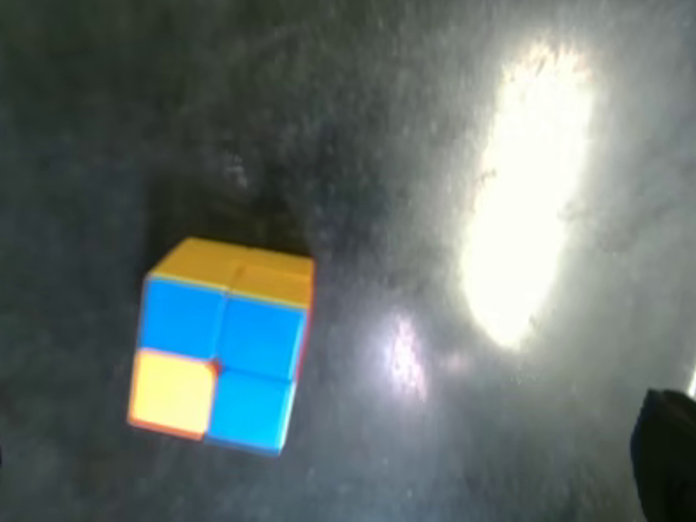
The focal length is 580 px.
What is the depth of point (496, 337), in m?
0.22
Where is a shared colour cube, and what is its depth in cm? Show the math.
Pixel: (229, 293)
Endpoints: (140, 329), (300, 358)
Span in pixels = √((300 − 140)² + (358 − 329)²) = 163 px
Physical span ≈ 5.1 cm
Depth = focal length × physical span / span in pixels = 580 × 5.1 / 163 = 18.1 cm
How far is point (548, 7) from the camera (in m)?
0.20
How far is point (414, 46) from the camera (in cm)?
20.2
